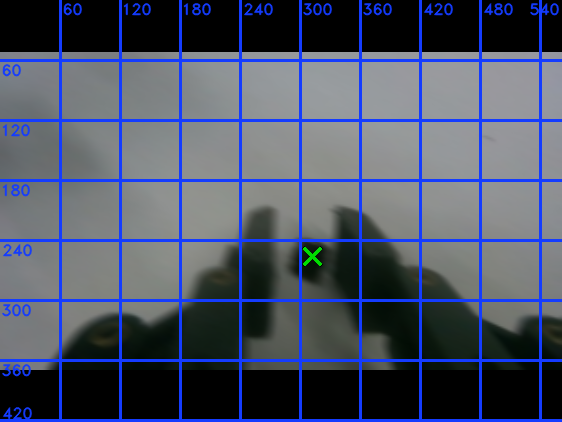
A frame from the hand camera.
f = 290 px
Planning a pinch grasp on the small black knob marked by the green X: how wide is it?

12 mm

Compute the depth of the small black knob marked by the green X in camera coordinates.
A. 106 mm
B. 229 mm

A.

